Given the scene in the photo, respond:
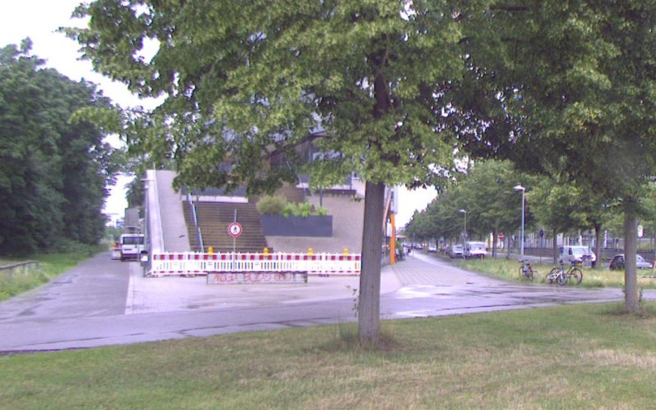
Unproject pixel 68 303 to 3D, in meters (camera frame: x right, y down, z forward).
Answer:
(-6.53, 2.43, 18.15)

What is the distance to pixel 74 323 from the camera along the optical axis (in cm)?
1339

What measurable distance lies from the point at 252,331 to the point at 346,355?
287 cm

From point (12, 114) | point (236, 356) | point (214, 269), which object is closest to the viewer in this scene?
point (236, 356)

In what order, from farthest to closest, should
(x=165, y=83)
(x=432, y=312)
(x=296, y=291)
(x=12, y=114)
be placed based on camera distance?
(x=12, y=114)
(x=296, y=291)
(x=432, y=312)
(x=165, y=83)

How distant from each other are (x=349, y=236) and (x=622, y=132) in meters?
30.3

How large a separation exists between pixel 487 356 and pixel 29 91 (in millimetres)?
49629

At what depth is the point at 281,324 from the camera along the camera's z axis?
13.8 meters

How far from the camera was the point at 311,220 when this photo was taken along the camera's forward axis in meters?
39.6

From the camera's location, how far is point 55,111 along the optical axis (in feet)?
191

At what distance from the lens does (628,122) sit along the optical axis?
32.2 ft

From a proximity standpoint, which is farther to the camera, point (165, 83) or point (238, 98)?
point (165, 83)

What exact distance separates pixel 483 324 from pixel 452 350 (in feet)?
14.1

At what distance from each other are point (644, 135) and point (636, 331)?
201 inches

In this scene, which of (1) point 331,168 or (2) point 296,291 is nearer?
(1) point 331,168

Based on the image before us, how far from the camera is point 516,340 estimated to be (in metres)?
11.6

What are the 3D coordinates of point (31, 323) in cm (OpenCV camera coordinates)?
(-551, 214, 1342)

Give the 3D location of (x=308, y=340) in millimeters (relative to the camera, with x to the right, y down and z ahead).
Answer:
(-317, 2179, 11585)

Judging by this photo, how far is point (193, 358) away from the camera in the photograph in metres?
9.77

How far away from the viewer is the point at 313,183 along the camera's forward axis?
7.80 m

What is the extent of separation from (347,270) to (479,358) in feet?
79.6

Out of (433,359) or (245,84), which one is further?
(433,359)

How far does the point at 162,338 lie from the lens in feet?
38.0
